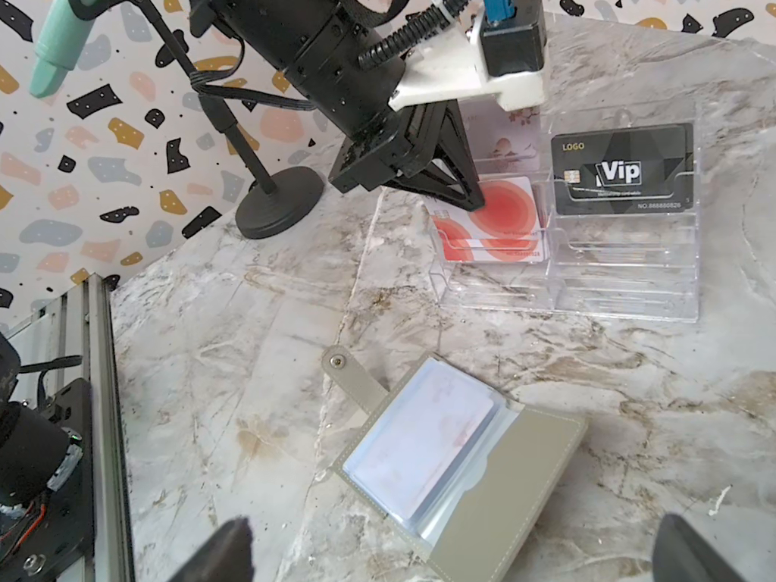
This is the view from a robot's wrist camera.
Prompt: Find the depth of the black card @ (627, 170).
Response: approximately 31.9 centimetres

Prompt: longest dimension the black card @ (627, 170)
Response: approximately 8.6 centimetres

